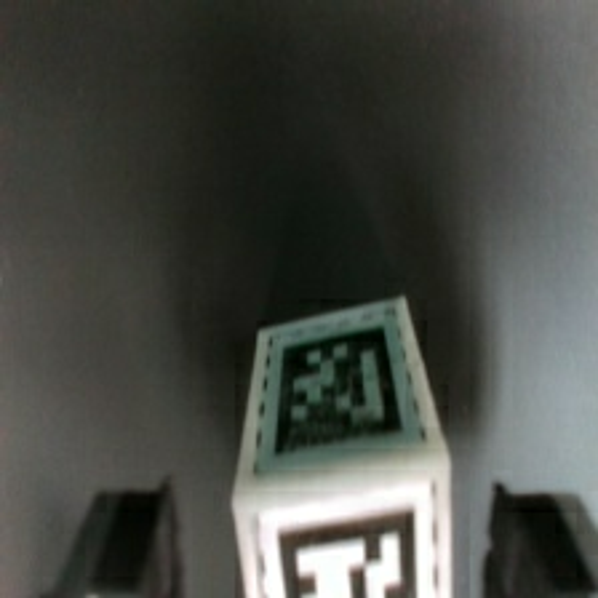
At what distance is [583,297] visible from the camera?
0.087 metres

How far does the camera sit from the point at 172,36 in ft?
0.251

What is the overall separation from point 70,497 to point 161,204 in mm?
48

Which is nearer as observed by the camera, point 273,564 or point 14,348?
point 273,564

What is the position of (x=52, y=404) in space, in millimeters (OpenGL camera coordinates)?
(-55, -14, -93)

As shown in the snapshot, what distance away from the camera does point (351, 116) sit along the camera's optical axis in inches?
3.12

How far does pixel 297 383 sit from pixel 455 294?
0.035m

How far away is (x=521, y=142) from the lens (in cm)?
8.0

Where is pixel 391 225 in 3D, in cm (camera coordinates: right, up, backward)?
(1.7, 0.8, -8.4)

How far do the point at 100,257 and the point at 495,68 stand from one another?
3.11 inches

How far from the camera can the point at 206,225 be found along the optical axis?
84mm

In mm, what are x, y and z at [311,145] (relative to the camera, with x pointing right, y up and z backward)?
(1, 16, -81)

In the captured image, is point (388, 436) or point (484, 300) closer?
point (388, 436)

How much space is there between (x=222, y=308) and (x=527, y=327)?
64mm

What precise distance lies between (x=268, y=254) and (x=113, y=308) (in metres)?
0.033

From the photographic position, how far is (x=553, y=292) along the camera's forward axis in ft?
0.284

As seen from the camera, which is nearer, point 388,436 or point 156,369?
point 388,436

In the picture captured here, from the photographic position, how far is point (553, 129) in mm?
79

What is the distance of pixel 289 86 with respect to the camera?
0.078m

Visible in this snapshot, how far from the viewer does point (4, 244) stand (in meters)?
0.085
